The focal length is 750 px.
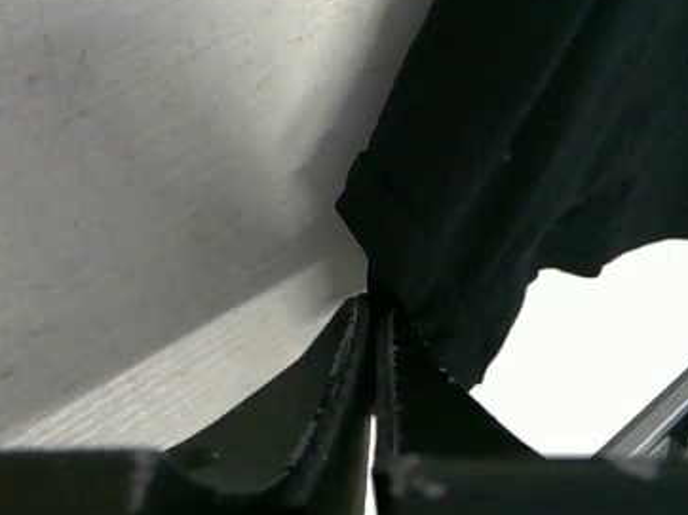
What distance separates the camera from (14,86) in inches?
4.33

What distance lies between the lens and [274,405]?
0.304ft

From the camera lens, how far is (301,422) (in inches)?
3.41

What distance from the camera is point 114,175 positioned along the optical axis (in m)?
0.126

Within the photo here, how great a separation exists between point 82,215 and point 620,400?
25.3 centimetres

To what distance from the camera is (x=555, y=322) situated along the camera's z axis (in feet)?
0.792

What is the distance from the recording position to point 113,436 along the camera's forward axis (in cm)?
15.4

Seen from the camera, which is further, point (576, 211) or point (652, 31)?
point (576, 211)

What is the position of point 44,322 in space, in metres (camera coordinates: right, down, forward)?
(-0.051, 0.011, 0.132)

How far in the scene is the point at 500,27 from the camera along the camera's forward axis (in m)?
0.139

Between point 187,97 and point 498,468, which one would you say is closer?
point 498,468

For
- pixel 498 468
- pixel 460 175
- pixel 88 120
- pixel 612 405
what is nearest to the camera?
pixel 498 468

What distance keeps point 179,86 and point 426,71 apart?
47mm

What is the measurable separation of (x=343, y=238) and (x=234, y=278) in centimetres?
2.6

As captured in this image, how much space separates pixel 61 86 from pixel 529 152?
3.88 inches

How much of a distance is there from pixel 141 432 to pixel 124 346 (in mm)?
23

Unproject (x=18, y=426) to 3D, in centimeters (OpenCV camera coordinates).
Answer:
(-5.8, 3.0, 14.0)

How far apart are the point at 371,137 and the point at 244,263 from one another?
0.118 ft

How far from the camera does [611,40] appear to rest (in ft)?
0.526

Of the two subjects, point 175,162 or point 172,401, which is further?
point 172,401

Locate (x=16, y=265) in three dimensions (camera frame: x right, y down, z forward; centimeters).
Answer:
(-5.2, 0.1, 12.4)

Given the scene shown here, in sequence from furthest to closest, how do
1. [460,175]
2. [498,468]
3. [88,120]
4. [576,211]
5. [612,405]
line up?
[612,405] → [576,211] → [460,175] → [88,120] → [498,468]

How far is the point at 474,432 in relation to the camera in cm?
8.2
